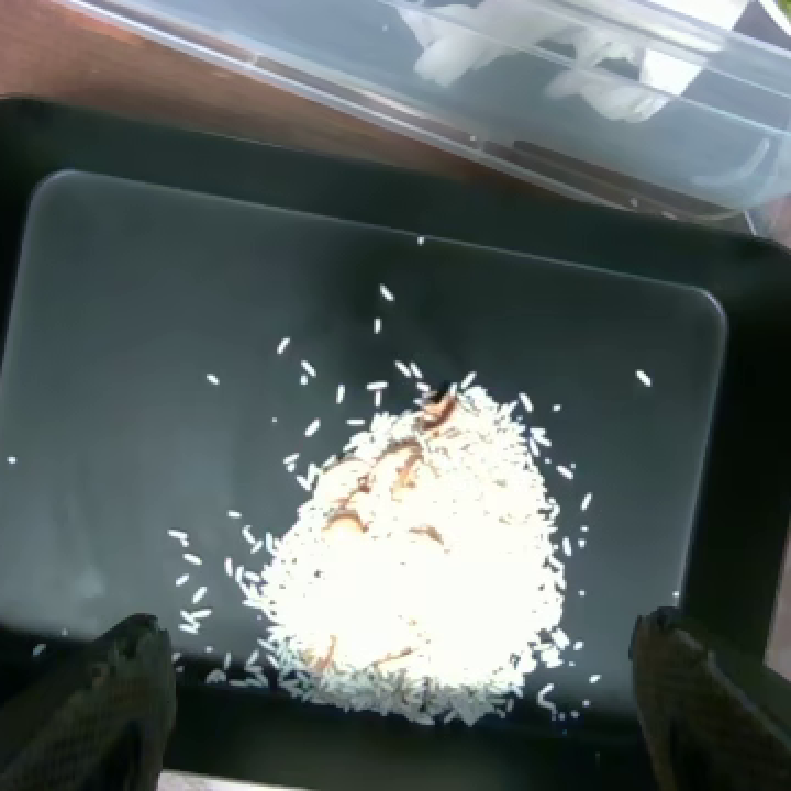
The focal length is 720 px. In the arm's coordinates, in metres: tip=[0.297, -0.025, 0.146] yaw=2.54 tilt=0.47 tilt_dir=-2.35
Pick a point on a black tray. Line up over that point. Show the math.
Black tray: pixel (139, 249)
Going straight down, the gripper lands at: (354, 496)
Offset right in the picture: about -0.074 m
Offset up in the picture: about 0.084 m
Picture right, in the arm's axes = (cos(yaw), sin(yaw)) = (cos(2.54), sin(2.54)) = (-0.824, 0.566)
Picture up, in the arm's axes = (-sin(yaw), cos(yaw)) = (-0.566, -0.824)
Move = offset right * picture right + offset up * picture up = -0.074 * (-0.824, 0.566) + 0.084 * (-0.566, -0.824) = (0.013, -0.111) m
Goal = tip + move = (0.297, -0.025) + (0.013, -0.111) = (0.310, -0.136) m
Length of the move = sqrt(0.013^2 + (-0.111)^2) = 0.112 m
Lined up to begin with (within 0.02 m)? 0.112 >= 0.02, so no
